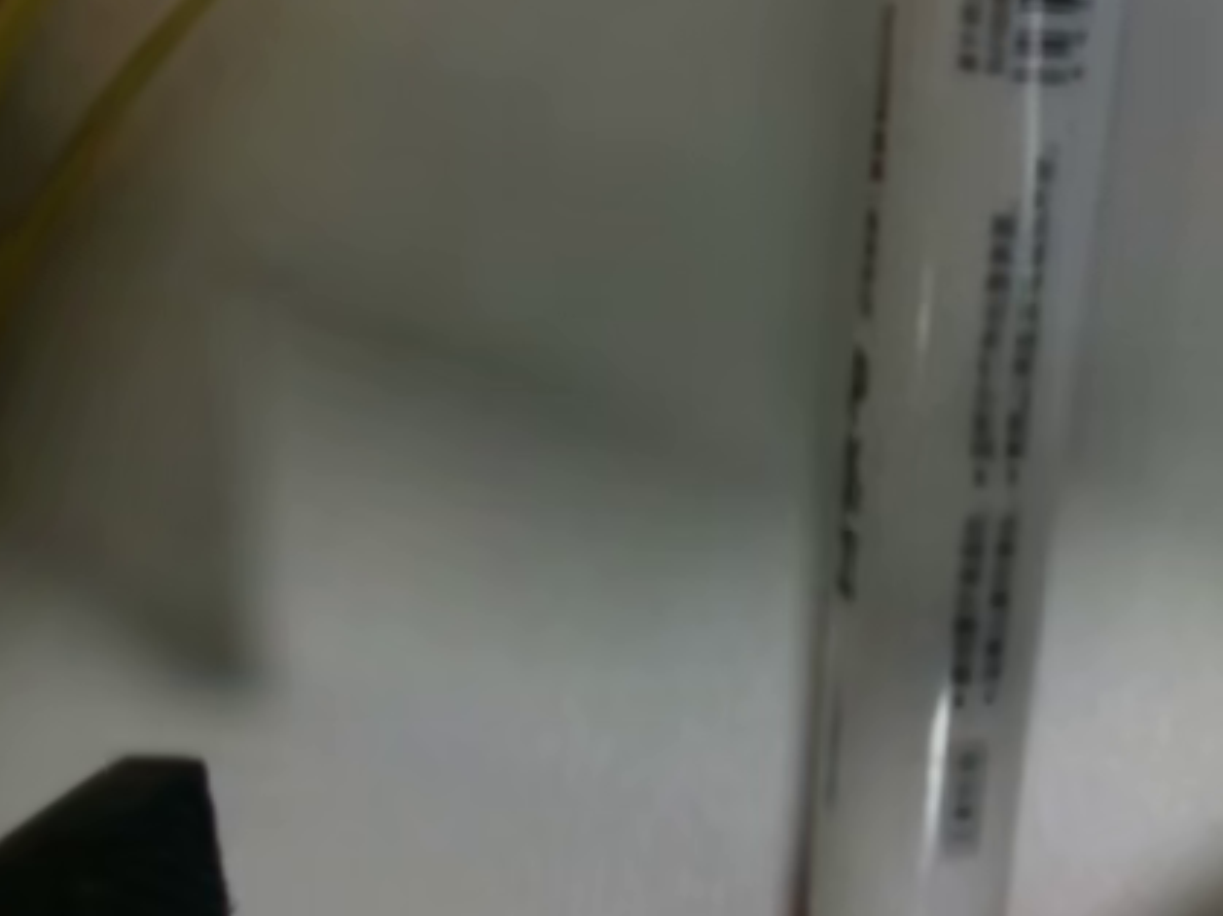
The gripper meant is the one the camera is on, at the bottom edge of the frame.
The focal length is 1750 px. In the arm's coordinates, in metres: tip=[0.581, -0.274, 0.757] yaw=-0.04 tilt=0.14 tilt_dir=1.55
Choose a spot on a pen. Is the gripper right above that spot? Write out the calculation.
Pen: at (955, 471)
Spot straight below the gripper: (911, 825)
Gap right in the picture ≈ 0.003 m
Gap up in the picture ≈ 0.028 m
Picture right, in the arm's axes = (cos(yaw), sin(yaw)) = (cos(-0.04), sin(-0.04)) = (0.999, -0.040)
Picture up, in the arm's axes = (-sin(yaw), cos(yaw)) = (0.040, 0.999)
Move = gap right × picture right + gap up × picture up = 0.003 × (0.999, -0.040) + 0.028 × (0.040, 0.999) = (0.004, 0.028) m
New position = tip + move = (0.581, -0.274) + (0.004, 0.028) = (0.585, -0.246) m
Distance to move = √(0.004² + 0.028²) = 0.028 m
Lined up (within 0.02 m)? 0.028 ≥ 0.02, so no
